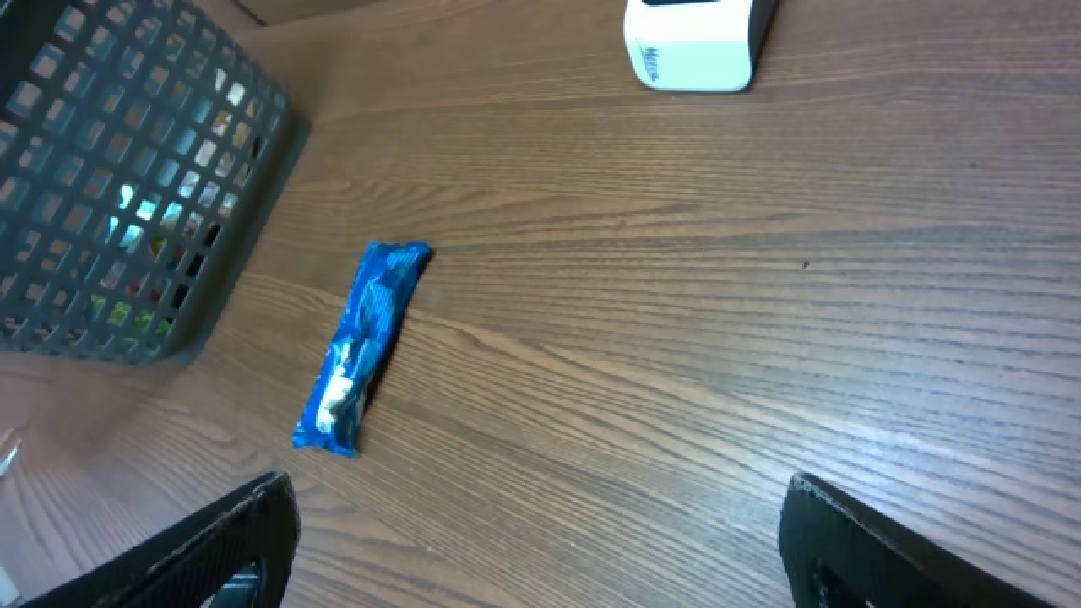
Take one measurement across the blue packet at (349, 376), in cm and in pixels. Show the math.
Actual span ≈ 18.2 cm
Opposite edges: (321, 448), (401, 245)
Span in pixels = √((401 - 321)² + (448 - 245)²) = 218 px
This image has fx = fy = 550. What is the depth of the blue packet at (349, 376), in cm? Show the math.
Depth = focal length × actual span / span in pixels = 550 × 18.2 / 218 = 45.9 cm
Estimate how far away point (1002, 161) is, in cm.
29.7
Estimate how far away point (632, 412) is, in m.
0.349
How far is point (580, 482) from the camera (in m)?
0.350
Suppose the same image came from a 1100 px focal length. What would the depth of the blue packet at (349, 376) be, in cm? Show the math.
Depth = focal length × actual span / span in pixels = 1100 × 18.2 / 218 = 91.8 cm
